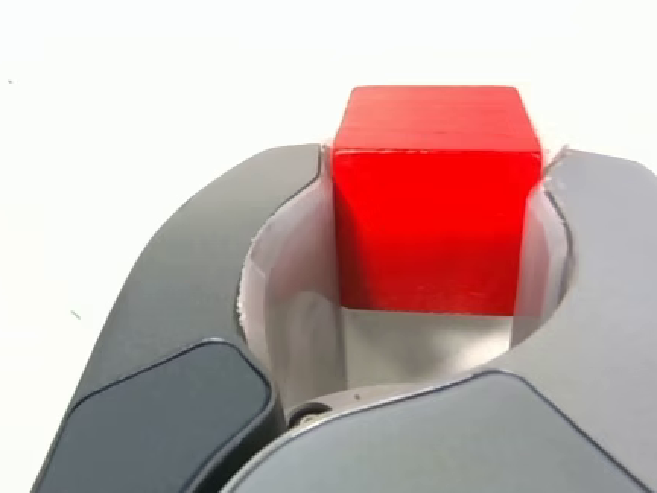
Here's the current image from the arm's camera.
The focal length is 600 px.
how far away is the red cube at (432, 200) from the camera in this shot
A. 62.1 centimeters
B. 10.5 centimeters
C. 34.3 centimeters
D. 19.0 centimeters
B
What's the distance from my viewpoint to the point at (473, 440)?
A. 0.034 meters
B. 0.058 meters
B
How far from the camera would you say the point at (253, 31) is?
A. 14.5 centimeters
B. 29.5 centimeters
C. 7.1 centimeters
A
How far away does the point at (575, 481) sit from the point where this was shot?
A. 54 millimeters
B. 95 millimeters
A
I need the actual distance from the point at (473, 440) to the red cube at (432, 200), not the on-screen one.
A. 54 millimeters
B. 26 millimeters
A
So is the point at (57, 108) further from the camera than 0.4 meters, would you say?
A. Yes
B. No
B
